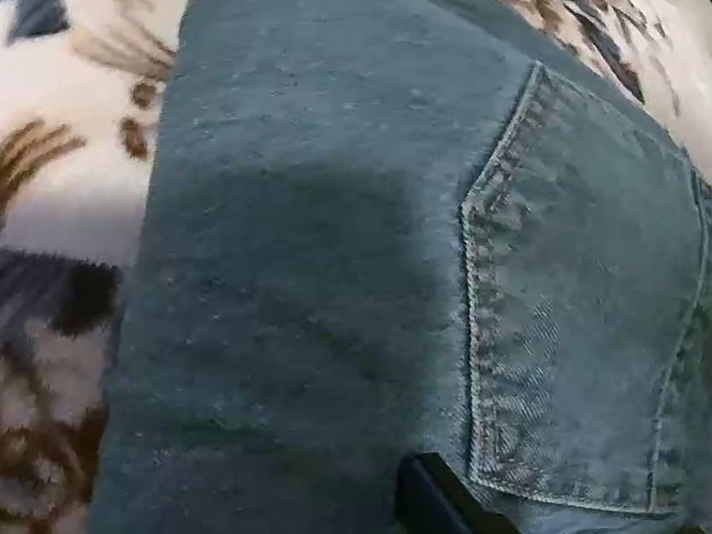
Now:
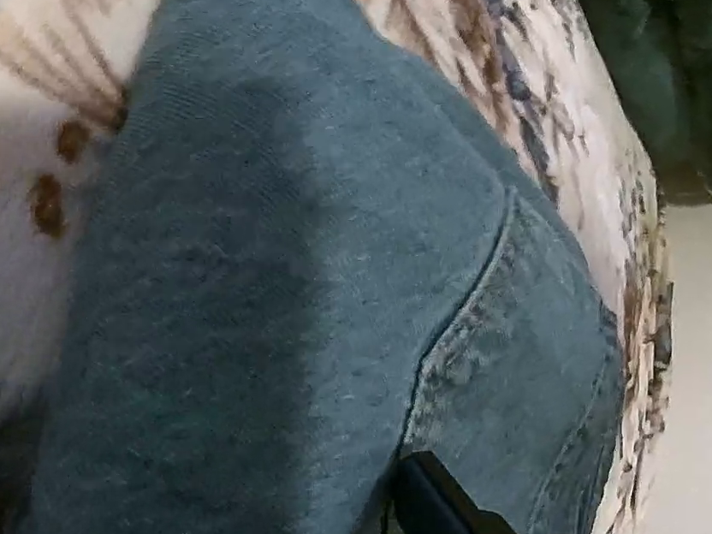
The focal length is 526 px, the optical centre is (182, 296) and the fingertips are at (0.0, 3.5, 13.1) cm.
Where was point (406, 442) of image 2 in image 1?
[470, 286]
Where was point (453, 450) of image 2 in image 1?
[536, 306]
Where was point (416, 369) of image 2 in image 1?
[455, 212]
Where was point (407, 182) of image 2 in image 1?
[393, 53]
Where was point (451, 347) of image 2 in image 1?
[488, 191]
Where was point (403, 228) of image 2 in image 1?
[391, 84]
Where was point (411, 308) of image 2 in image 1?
[425, 153]
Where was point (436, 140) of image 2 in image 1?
[420, 21]
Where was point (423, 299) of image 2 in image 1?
[438, 146]
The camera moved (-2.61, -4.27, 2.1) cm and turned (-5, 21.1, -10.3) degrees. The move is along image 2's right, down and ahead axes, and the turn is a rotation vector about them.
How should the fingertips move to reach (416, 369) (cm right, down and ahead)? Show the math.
In image 1: (455, 212)
Lens distortion: large, but it mostly cancels out here
With the camera's turn undone = (455, 212) rotated by (5, -21.1, 10.3) degrees = (256, 205)
Parallax in y = 205 − 369 = -164 px
Pixels from centre = 205 − 296 = -91 px
Depth = (focal length × move down − pixels from centre × move ahead) / parallax = (526 × (-4.27) − (-91) × 2.1) / (-164) = (-2246.02 − (-191.1)) / (-164) = -2054.92 / (-164) = 12.5 cm
Right of the camera ≈ 6.1 cm
Down from the camera ≈ 1.9 cm
From the fingertips = (right, down, depth) − fingertips = (6.1, 1.9, 12.5) − (0.0, 3.5, 13.1) = (6.1, -1.6, -0.6) cm
Between the fingers? no
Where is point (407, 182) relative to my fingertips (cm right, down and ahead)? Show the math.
In image 1: (393, 53)
Lens distortion: too large to triangulate
Depth by eye ≈ 11.9 cm
Right of the camera ≈ 5.5 cm
Down from the camera ≈ -2.8 cm
From the fingertips = (right, down, depth) − fingertips = (5.5, -2.8, 11.9) − (0.0, 3.5, 13.1) = (5.5, -6.3, -1.2) cm
Between the fingers? no
